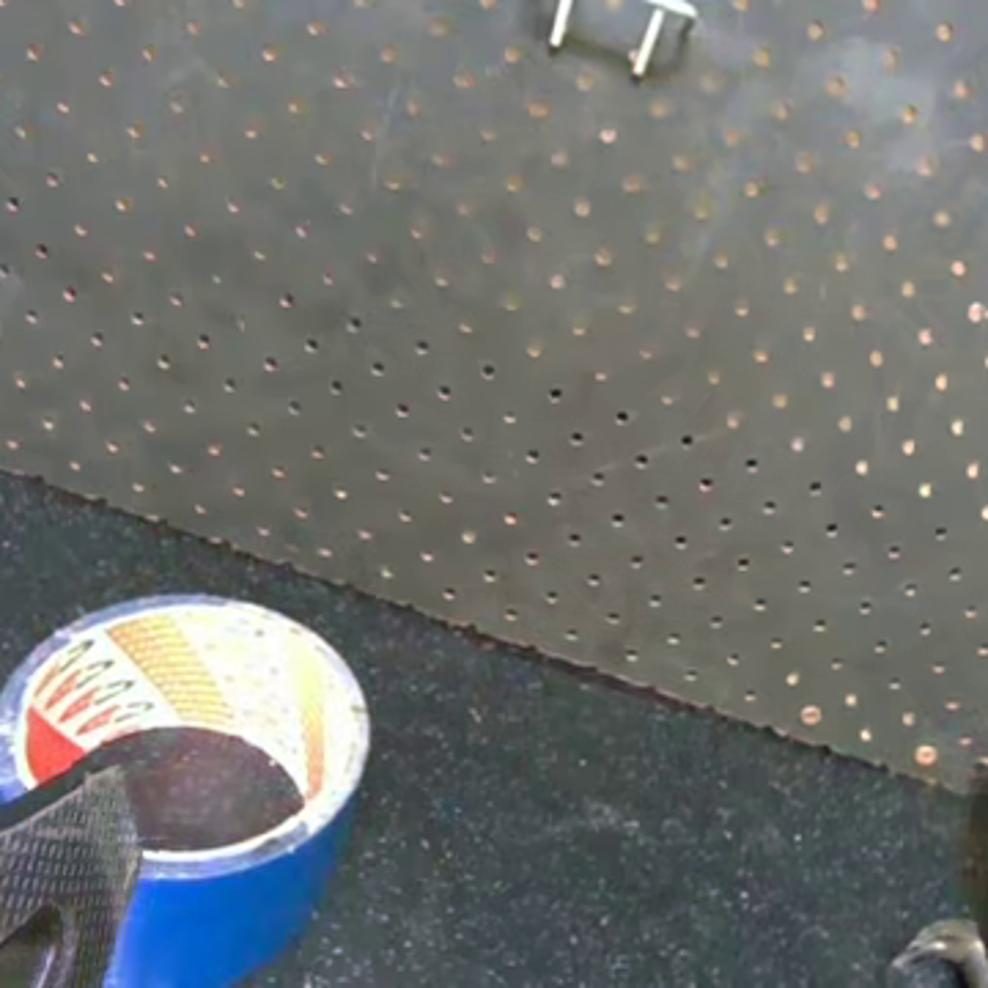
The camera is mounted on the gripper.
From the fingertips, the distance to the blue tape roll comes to 14 centimetres.
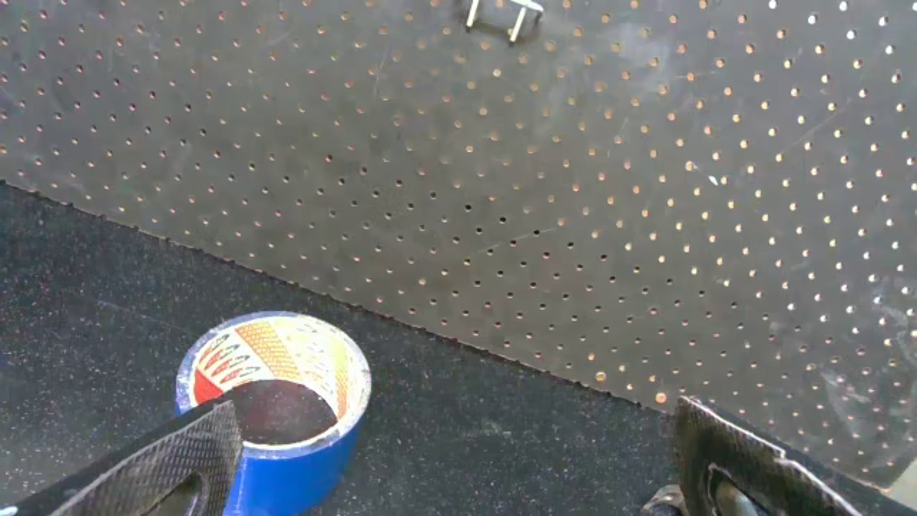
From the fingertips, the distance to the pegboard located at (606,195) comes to 25 centimetres.
